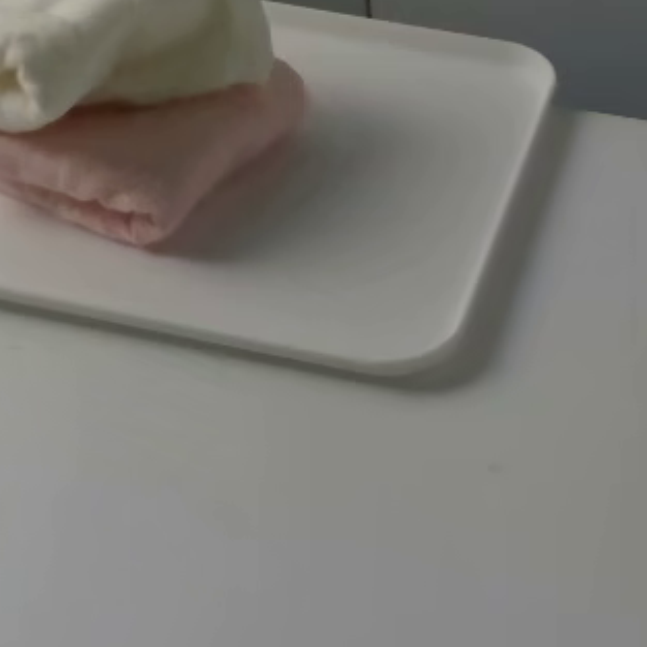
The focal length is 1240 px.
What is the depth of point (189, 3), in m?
0.512
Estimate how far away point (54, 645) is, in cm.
42.5
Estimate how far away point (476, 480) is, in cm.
48.1
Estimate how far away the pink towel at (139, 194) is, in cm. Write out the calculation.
True span ≈ 6.1 cm
Endpoints: (122, 107), (150, 245)
Apparent span = √((150 − 122)² + (245 − 107)²) = 141 px
Depth = focal length × true span ÷ apparent span = 1240 × 6.1 ÷ 141 = 53.6 cm
